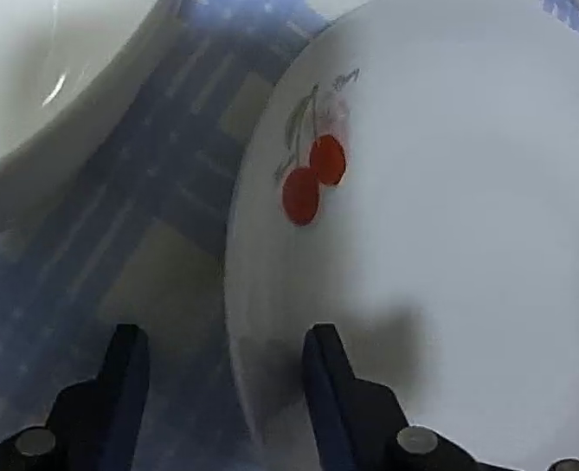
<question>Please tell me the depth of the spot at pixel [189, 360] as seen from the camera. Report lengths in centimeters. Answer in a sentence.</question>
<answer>In camera coordinates, the spot at pixel [189, 360] has a depth of 12.4 centimeters.</answer>
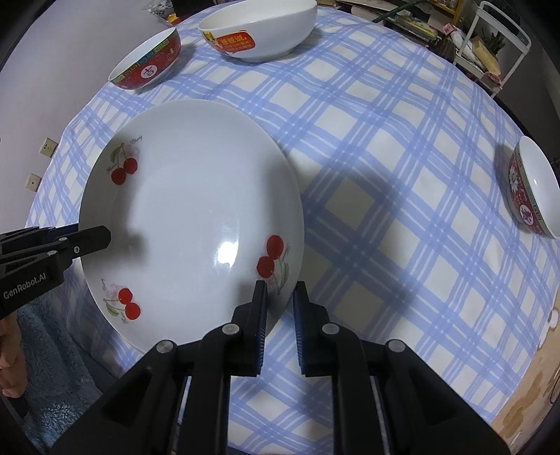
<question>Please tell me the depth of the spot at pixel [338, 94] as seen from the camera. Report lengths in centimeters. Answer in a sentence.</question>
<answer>In camera coordinates, the spot at pixel [338, 94] has a depth of 16.8 centimeters.</answer>
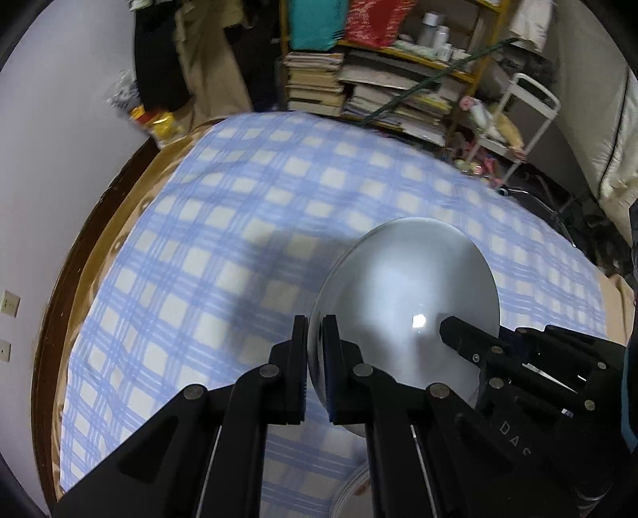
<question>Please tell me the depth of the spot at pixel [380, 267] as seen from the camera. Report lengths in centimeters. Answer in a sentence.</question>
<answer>In camera coordinates, the spot at pixel [380, 267] has a depth of 14.2 centimeters.</answer>
